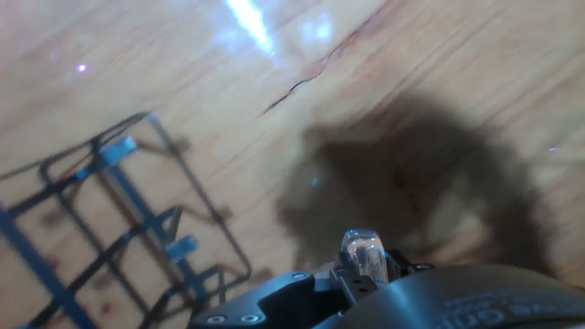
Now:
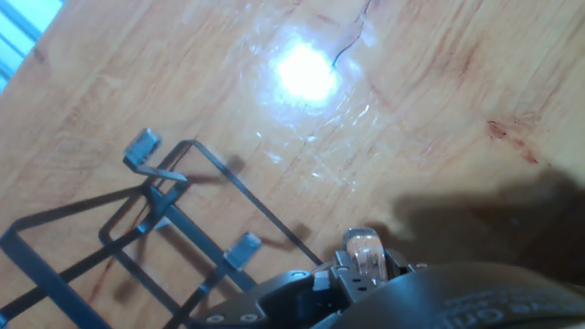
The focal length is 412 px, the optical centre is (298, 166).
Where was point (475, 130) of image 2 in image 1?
[383, 177]
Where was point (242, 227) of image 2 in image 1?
[175, 197]
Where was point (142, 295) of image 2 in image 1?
[67, 226]
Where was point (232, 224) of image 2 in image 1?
[166, 193]
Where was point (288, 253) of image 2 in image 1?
[209, 227]
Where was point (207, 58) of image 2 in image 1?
[181, 45]
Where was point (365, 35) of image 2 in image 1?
[324, 74]
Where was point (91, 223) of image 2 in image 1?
[33, 155]
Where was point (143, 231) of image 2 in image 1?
[81, 178]
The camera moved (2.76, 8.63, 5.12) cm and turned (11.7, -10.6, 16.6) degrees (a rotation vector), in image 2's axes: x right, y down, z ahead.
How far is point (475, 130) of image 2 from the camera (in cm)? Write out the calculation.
Match in image 1: (383, 177)
Lens distortion: small
Corrected for the turn = (383, 177) rotated by (-11.7, 10.6, -16.6) degrees = (481, 226)
Disparity in y = 226 − 130 = 96 px
Pixels from centre = 226 − 166 = 60 px
Depth = (focal length × move down − pixels from centre × move ahead) ÷ disparity = (412 × 8.63 − 60 × 5.12) ÷ 96 = (3555.56 − 307.2) ÷ 96 = 3248.36 ÷ 96 = 33.8 cm
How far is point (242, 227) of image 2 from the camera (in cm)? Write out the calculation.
Match in image 1: (175, 197)
Lens distortion: small
Corrected for the turn = (175, 197) rotated by (-11.7, 10.6, -16.6) degrees = (276, 304)
Disparity in y = 304 − 227 = 77 px
Pixels from centre = 304 − 166 = 138 px
Depth = (focal length × move down − pixels from centre × move ahead) ÷ disparity = (412 × 8.63 − 138 × 5.12) ÷ 77 = (3555.56 − 706.56) ÷ 77 = 2849 ÷ 77 = 37.0 cm
